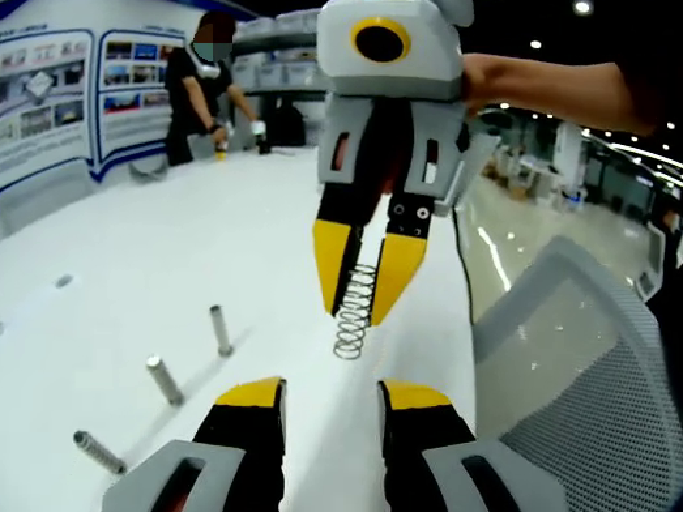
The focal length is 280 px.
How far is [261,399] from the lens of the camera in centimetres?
8.5

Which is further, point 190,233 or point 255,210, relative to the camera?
point 255,210

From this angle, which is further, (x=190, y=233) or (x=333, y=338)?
(x=190, y=233)

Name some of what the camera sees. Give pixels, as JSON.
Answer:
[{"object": "spring", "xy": [355, 315]}]

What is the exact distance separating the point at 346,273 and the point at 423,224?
4.6cm

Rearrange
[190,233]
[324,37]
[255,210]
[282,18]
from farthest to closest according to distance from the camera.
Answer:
[282,18] → [255,210] → [190,233] → [324,37]

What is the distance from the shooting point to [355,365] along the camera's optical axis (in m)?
0.26

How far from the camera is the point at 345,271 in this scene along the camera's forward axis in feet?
0.46

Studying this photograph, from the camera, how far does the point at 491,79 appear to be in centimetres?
16.7

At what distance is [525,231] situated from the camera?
2.79 metres

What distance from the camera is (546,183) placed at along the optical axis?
4252mm

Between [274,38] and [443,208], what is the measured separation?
2.72m

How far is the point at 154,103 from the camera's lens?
174.3cm

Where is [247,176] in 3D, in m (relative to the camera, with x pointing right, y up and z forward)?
(-0.331, 0.280, 0.913)

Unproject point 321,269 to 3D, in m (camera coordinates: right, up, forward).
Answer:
(-0.010, -0.007, 0.139)

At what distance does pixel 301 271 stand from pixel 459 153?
0.31 meters

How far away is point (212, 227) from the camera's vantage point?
50.7 centimetres

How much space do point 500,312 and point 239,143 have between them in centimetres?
171.4
